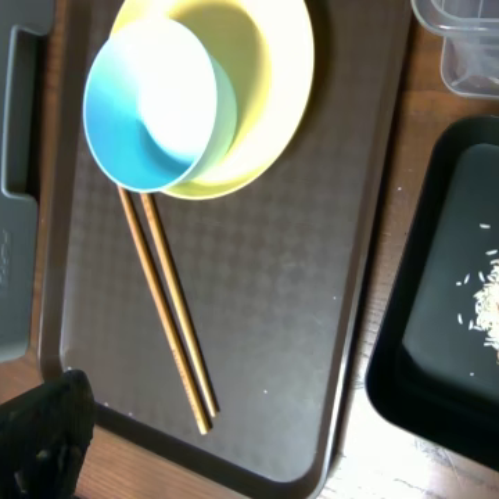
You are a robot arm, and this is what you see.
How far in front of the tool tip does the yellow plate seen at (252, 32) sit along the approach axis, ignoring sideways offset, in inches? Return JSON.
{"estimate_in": 11.4}
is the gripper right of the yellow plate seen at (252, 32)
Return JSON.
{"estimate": true}
